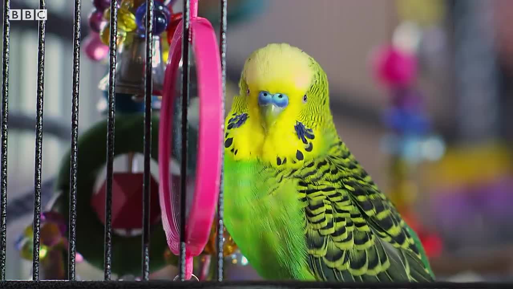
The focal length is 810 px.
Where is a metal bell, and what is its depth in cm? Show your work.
Pixel: (137, 68)
Opposite edges: (116, 93), (159, 37)
Apparent size = √((159 − 116)² + (93 − 37)²) = 71 px
True size ≈ 2.6 cm
Distance = focal length × true size ÷ apparent size = 810 × 2.6 ÷ 71 = 29.7 cm
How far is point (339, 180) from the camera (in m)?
0.28
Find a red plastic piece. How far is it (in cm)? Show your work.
Pixel: (127, 201)
Opposite edges: (91, 204), (158, 198)
Apparent size = √((158 − 91)² + (204 − 198)²) = 67 px
True size ≈ 2.6 cm
Distance = focal length × true size ÷ apparent size = 810 × 2.6 ÷ 67 = 31.4 cm
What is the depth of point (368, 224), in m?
0.28
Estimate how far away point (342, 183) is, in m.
0.28
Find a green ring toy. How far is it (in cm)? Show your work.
Pixel: (84, 194)
Opposite edges: (101, 121), (117, 274)
Apparent size = √((117 − 101)² + (274 − 121)²) = 154 px
True size ≈ 6.0 cm
Distance = focal length × true size ÷ apparent size = 810 × 6.0 ÷ 154 = 31.6 cm
